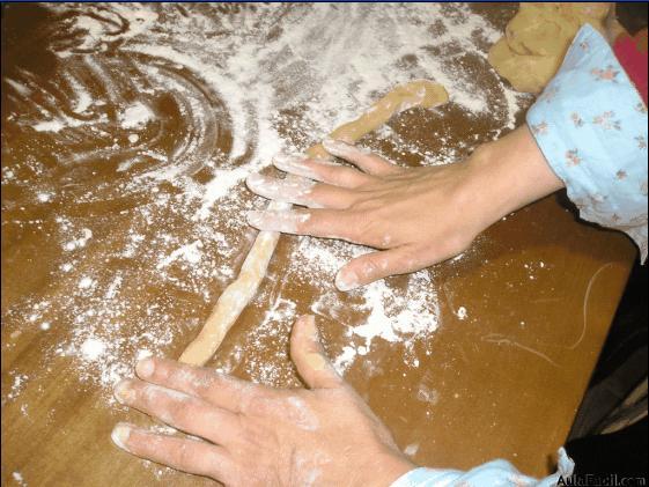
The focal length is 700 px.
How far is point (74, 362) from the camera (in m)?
0.485
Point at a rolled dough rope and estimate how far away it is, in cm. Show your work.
Position in the image: (270, 240)
Opposite edges: (179, 360), (418, 80)
Span in the image = √((418 − 179)² + (360 − 80)²) = 368 px
Physical span ≈ 28.0 cm
Depth = focal length × physical span ÷ span in the image = 700 × 28.0 ÷ 368 = 53.3 cm
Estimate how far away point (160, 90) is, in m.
0.596
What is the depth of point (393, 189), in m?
0.561
